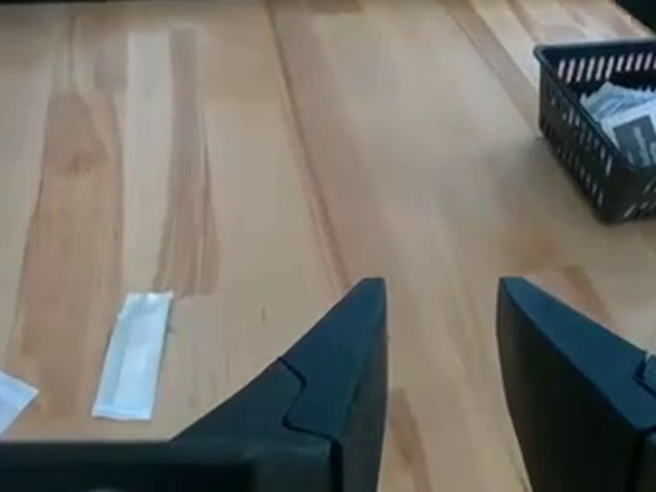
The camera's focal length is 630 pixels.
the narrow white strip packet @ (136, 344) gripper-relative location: Left 11.9 centimeters, down 8.9 centimeters, forward 12.7 centimeters.
